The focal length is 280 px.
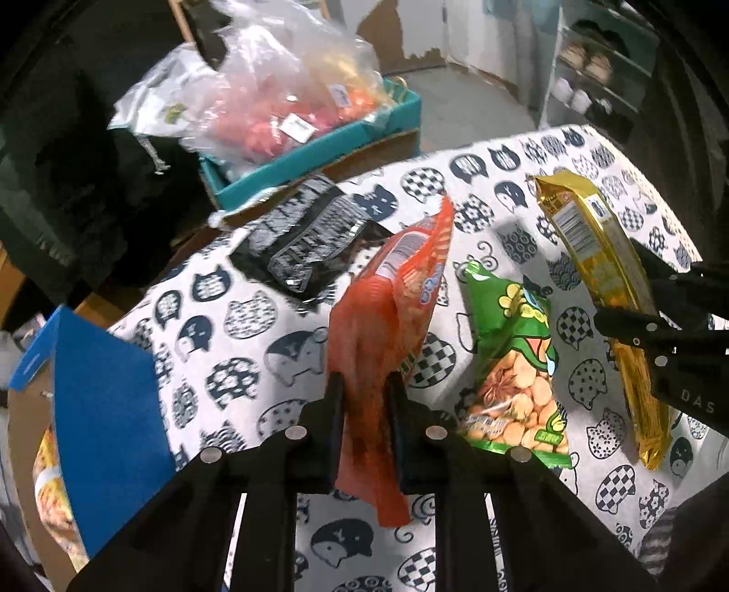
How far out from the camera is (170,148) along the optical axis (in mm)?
313

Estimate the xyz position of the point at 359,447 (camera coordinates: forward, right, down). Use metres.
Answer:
(0.108, -0.001, 0.059)

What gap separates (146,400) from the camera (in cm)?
16.6

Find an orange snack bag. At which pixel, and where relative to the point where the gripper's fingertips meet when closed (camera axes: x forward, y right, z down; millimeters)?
[391, 310], offset (-16, 12, -33)

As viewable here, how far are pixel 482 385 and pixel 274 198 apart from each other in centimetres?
34.5

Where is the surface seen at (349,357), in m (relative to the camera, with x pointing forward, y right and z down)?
(0.114, -0.005, 0.021)

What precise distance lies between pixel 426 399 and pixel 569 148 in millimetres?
348

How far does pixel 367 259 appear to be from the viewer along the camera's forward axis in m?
0.217

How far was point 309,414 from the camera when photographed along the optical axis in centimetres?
9.0

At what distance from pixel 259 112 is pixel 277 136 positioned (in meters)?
0.045

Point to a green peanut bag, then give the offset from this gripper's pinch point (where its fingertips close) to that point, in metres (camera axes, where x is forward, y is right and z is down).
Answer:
[515, 364], offset (-0.008, 0.076, -0.006)

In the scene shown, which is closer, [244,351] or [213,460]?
[213,460]

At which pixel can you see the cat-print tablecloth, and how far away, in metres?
[218,345], 0.187 metres

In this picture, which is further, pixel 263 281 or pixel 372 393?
pixel 263 281

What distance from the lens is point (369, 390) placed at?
11.0 cm

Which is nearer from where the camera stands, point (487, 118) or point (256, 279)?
point (256, 279)

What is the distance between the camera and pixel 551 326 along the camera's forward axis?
0.601 feet

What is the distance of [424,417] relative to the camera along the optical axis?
0.289 feet

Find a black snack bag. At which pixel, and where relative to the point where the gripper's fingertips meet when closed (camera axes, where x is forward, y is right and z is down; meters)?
[305,237], offset (0.060, -0.040, -0.084)

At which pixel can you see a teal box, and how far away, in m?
[318,154], 0.337 m

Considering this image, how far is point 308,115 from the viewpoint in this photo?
0.993 ft

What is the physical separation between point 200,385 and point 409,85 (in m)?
1.547

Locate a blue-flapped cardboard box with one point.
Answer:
(100,410)
